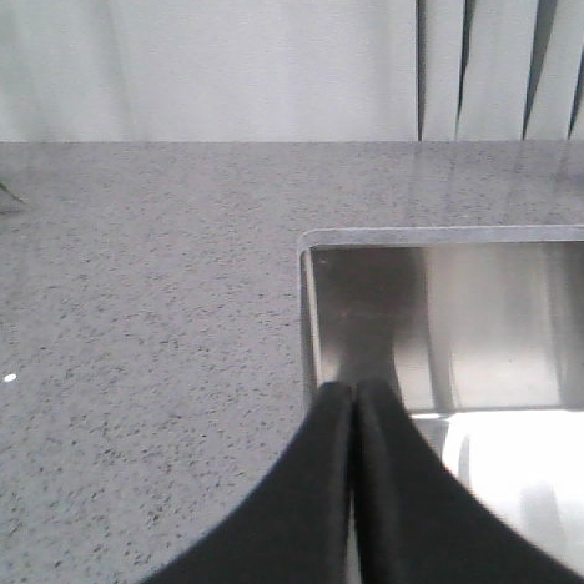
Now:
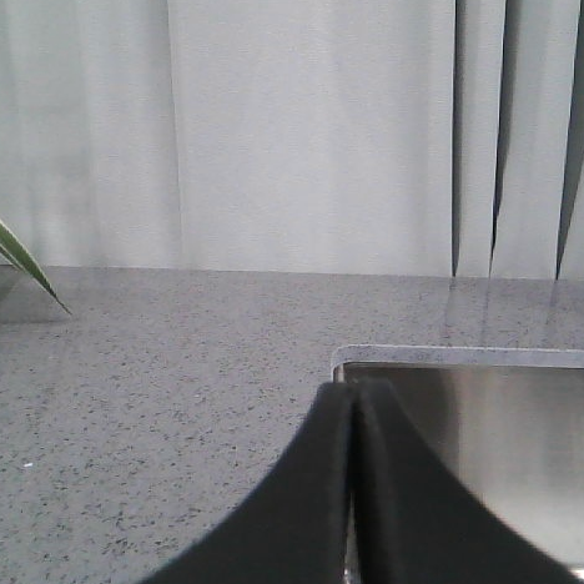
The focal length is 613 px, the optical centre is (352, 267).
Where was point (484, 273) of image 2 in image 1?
[450, 136]
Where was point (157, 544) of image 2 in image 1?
[144, 453]
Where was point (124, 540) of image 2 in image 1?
[112, 450]
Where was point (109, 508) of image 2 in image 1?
[94, 419]
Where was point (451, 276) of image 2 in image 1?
[416, 140]
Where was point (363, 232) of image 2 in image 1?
[325, 97]
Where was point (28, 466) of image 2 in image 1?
[9, 378]
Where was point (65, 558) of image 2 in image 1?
[59, 471]
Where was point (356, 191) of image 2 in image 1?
[315, 52]
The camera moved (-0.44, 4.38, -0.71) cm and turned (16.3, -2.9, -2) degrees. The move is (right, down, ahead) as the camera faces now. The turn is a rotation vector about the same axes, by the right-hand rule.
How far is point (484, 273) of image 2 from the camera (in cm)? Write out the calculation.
In image 1: (450, 136)
Lens distortion: small
Without the rotation = (450, 136) rotated by (-16.3, 2.9, 2) degrees = (482, 316)
Parallax in y = 316 - 273 = 43 px
Pixels from centre = 316 - 267 = 49 px
Depth = (focal length * move down - pixels from centre * move ahead) / parallax = (613 * 4.38 - 49 * (-0.71)) / 43 = (2684.94 - (-34.79)) / 43 = 2719.73 / 43 = 63.2 cm
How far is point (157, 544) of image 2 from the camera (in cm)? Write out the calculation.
In image 1: (144, 453)
Lens distortion: small
Without the rotation = (144, 453) rotated by (-16.3, 2.9, 2) degrees = (142, 654)
Parallax in y = 654 - 544 = 110 px
Pixels from centre = 654 - 267 = 387 px
Depth = (focal length * move down - pixels from centre * move ahead) / parallax = (613 * 4.38 - 387 * (-0.71)) / 110 = (2684.94 - (-274.77)) / 110 = 2959.71 / 110 = 26.9 cm
